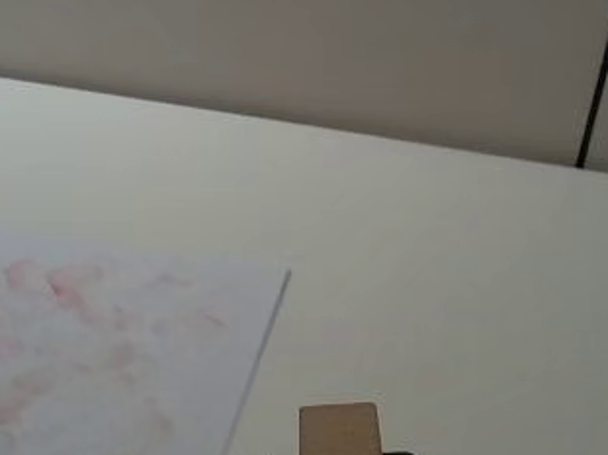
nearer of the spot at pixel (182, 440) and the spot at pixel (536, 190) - The spot at pixel (182, 440)
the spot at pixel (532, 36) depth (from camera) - 41.1 cm
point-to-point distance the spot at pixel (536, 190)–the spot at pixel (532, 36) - 8.1 cm
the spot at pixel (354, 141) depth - 44.3 cm
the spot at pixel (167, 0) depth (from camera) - 45.4 cm
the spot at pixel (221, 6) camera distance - 44.8 cm
